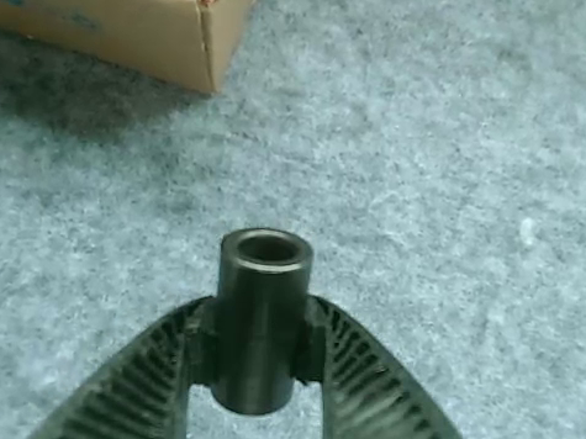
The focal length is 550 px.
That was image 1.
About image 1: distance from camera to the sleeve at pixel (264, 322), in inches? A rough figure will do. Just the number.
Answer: 4
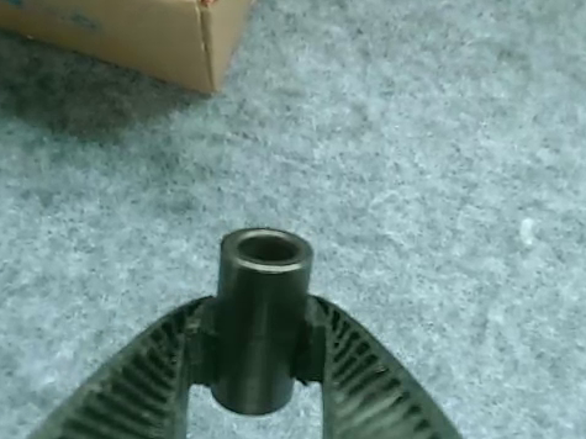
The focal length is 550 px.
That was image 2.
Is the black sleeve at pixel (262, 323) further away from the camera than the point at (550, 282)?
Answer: No.
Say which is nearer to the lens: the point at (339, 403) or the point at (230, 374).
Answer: point at (339, 403)
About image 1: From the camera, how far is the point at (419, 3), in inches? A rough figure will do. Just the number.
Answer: 8
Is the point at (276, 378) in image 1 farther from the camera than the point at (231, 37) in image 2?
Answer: No.
